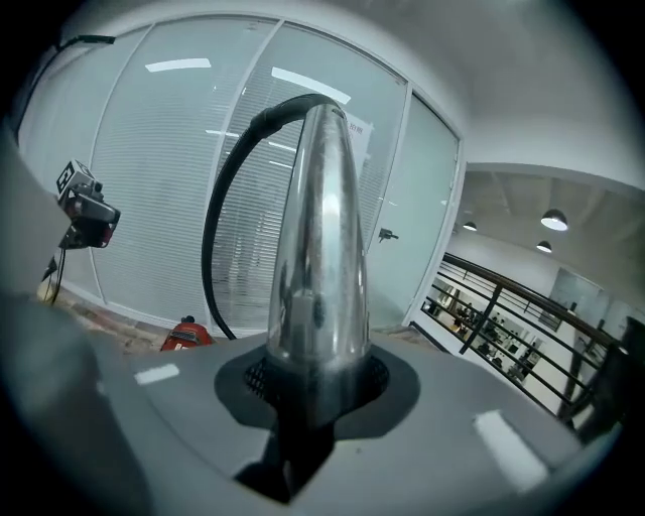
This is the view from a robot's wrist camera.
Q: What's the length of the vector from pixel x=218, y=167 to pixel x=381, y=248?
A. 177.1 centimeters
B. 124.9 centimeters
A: B.
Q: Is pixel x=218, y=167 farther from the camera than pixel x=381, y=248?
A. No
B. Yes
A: A.
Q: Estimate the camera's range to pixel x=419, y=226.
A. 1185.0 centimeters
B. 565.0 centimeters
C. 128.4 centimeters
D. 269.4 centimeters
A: C.
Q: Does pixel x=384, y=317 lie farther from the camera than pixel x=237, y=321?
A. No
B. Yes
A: B.
